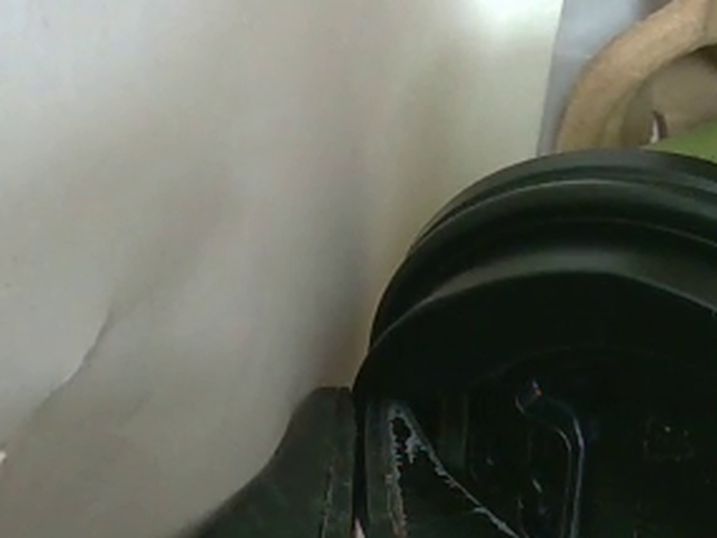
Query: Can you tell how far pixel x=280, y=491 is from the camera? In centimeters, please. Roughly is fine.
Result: around 10 centimeters
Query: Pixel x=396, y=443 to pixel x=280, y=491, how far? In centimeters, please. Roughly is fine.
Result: around 2 centimeters
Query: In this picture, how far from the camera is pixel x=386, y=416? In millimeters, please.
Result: around 129 millimeters
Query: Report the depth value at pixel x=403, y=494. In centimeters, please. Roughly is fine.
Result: around 10 centimeters
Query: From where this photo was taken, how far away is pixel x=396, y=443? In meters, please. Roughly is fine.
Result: around 0.12 meters
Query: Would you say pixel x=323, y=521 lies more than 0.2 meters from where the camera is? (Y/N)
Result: N
